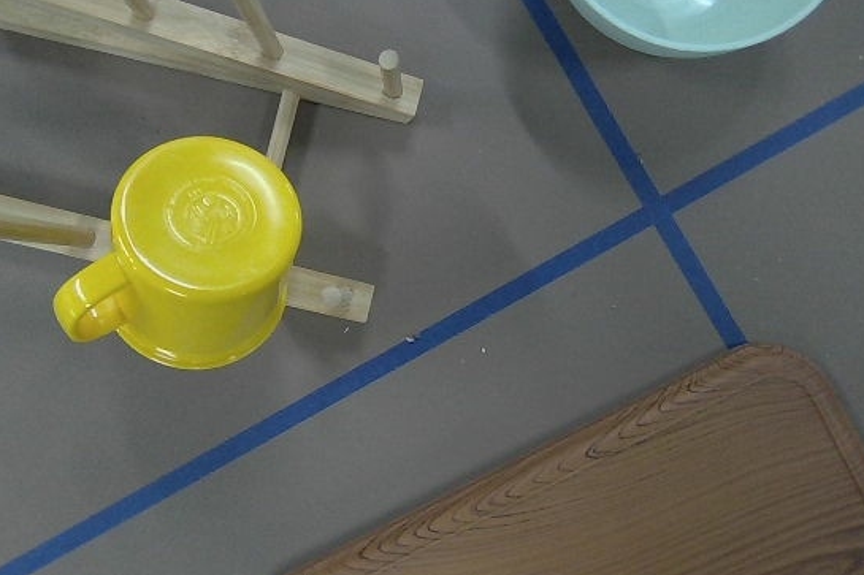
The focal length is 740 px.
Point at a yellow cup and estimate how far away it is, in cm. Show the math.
Pixel: (189, 287)
Edges: (112, 229), (285, 276)
Apparent span = sqrt((285 - 112)^2 + (276 - 229)^2) = 179 px
Actual span ≈ 6.0 cm
Distance = focal length * actual span / apparent span = 740 * 6.0 / 179 = 24.8 cm
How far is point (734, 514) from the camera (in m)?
0.335
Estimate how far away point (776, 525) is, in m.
0.335
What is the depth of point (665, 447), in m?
0.338
